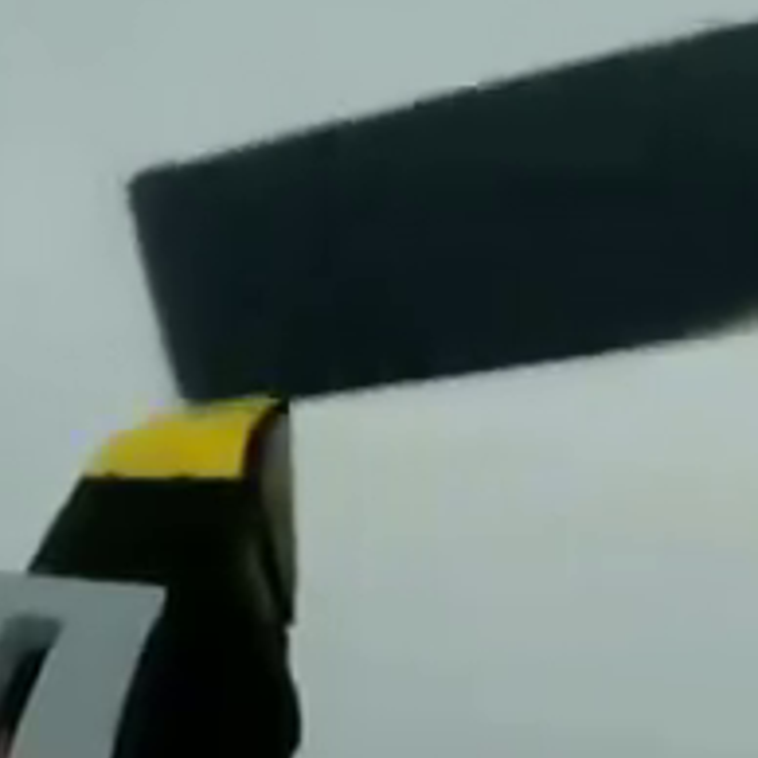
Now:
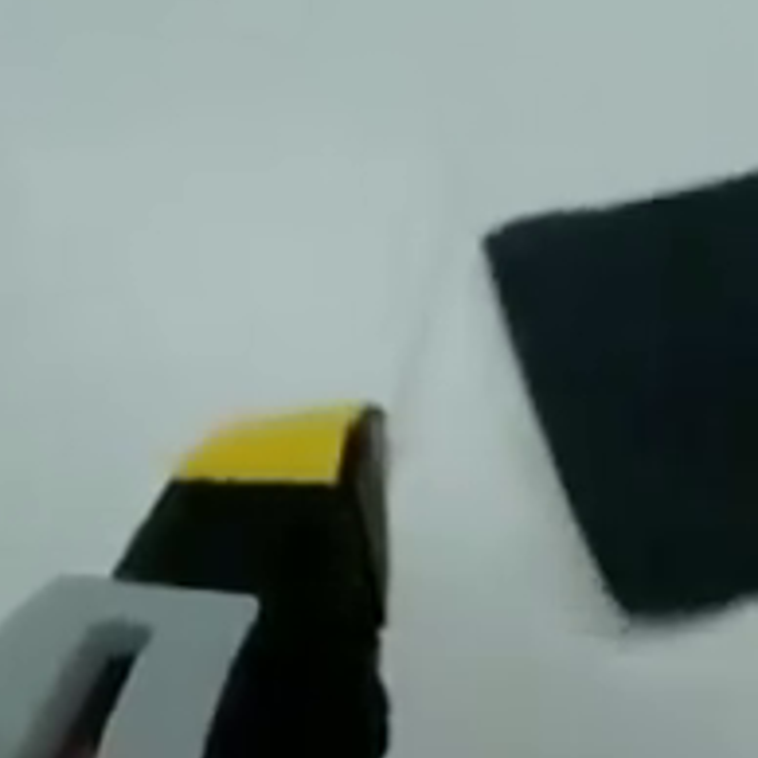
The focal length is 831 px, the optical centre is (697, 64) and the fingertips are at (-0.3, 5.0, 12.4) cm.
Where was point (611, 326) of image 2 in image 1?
[224, 260]
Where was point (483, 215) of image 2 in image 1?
[140, 176]
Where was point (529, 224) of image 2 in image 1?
[157, 173]
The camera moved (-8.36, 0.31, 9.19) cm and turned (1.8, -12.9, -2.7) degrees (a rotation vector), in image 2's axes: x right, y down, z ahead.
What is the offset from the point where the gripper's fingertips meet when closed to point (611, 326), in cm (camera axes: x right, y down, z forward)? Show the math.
In image 1: (224, 260)
Lens distortion: too large to triangulate
Depth ≈ 16.2 cm
Right of the camera ≈ -1.7 cm
Down from the camera ≈ 5.3 cm
Offset = (right, down, depth) − fingertips = (-1.7, 5.3, 16.2) − (-0.3, 5.0, 12.4) = (-1.4, 0.3, 3.8) cm
If I closed now, would that point be between the fingertips? no
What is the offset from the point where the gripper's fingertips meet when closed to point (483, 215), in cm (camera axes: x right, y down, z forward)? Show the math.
In image 1: (140, 176)
Lens distortion: too large to triangulate
Depth ≈ 17.6 cm
Right of the camera ≈ -4.7 cm
Down from the camera ≈ 3.3 cm
Offset = (right, down, depth) − fingertips = (-4.7, 3.3, 17.6) − (-0.3, 5.0, 12.4) = (-4.4, -1.7, 5.2) cm
If I closed now, would that point be between the fingertips? no
